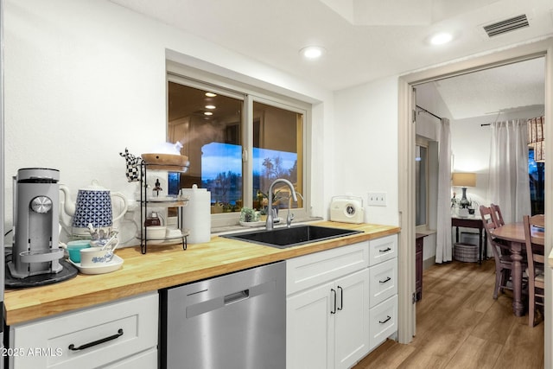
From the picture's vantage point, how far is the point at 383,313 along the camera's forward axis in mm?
2305

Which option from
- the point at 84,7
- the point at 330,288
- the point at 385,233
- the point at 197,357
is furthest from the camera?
the point at 385,233

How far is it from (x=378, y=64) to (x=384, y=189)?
0.96m

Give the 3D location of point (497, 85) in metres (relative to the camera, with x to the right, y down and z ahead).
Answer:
(2.86, -1.28, 4.14)

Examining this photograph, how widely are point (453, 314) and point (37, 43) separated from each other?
11.7 ft

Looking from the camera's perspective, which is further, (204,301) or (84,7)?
(84,7)

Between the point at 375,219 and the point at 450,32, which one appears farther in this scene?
the point at 375,219

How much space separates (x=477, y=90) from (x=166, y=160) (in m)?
4.47

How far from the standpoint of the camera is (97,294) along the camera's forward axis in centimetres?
95

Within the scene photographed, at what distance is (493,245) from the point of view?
344 centimetres

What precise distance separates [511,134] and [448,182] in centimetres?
129

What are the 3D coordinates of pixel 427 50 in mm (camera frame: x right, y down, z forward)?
(987, -877, 2090)

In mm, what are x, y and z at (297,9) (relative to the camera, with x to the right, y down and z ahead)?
(108, -887, 1623)

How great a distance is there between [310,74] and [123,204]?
1.71 meters

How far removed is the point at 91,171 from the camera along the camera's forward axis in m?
1.50

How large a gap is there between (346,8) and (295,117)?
1256 millimetres

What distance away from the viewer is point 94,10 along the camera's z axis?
1515mm

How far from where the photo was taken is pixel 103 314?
0.98m

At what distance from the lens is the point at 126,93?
5.30 ft

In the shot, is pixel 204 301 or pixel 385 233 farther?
pixel 385 233

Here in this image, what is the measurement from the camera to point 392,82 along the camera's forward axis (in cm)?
254

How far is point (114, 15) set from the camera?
1578mm

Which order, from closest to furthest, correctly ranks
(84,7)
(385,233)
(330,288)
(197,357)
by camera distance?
1. (197,357)
2. (84,7)
3. (330,288)
4. (385,233)
